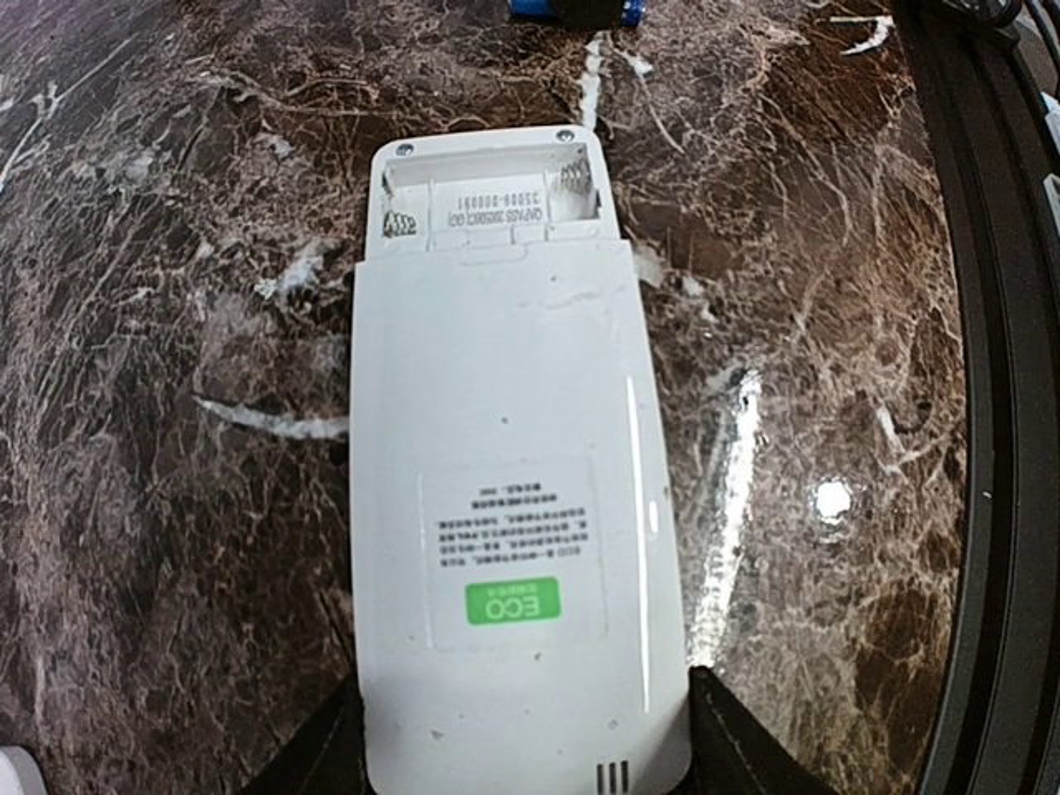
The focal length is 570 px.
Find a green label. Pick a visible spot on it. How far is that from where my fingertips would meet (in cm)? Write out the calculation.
Where the fingertips would meet: pixel (529, 700), depth ≈ 9.2 cm
Green label: pixel (524, 600), depth ≈ 8.6 cm
Ahead = object depth − fingertip depth = 8.6 − 9.2 = -0.6 cm
Right of the fingertips ≈ -0.1 cm
Down from the fingertips ≈ -2.2 cm
Straight-line distance = √(ahead² + right² + down²) = √((-0.6)² + (-0.1)² + (-2.2)²) = 2.3 cm
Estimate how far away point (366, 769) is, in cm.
8.0
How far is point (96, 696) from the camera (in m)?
0.094
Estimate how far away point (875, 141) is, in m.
0.139
